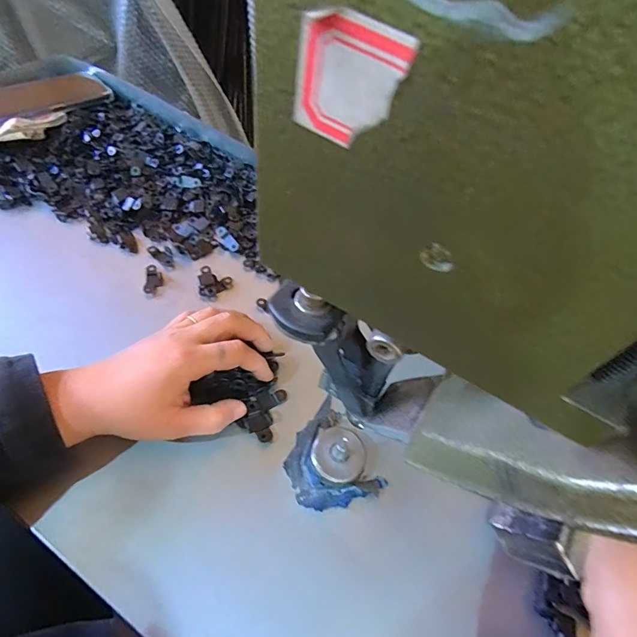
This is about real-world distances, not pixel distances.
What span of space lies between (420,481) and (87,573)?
232 millimetres

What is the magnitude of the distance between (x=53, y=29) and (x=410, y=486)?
3.901ft

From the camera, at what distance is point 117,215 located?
433 millimetres

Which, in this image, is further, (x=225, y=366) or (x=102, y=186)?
(x=102, y=186)

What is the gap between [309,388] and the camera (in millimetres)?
347

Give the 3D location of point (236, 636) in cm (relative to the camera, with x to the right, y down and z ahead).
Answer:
(-5.0, 19.6, 25.1)

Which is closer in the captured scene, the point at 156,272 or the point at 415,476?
the point at 415,476

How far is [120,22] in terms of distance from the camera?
826mm

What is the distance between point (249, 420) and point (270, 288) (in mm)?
141

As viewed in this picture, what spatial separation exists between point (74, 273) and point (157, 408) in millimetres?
203

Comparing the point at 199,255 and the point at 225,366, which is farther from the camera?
the point at 199,255

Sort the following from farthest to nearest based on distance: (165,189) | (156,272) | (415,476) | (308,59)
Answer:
1. (165,189)
2. (156,272)
3. (415,476)
4. (308,59)

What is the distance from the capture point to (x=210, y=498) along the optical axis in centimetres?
29.3

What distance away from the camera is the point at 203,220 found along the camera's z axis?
437 mm

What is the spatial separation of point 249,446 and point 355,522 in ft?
0.314

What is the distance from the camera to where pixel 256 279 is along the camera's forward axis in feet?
1.351

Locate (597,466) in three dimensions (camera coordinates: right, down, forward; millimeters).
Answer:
(70, 37, 103)

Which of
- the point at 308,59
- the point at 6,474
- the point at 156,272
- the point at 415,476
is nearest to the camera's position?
the point at 308,59

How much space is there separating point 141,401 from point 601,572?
0.286m

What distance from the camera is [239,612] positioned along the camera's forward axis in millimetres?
259

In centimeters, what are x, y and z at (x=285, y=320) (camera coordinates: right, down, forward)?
(-1.2, 0.1, 14.1)

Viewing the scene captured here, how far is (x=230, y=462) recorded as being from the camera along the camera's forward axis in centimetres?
30.7

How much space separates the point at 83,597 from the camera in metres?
0.393
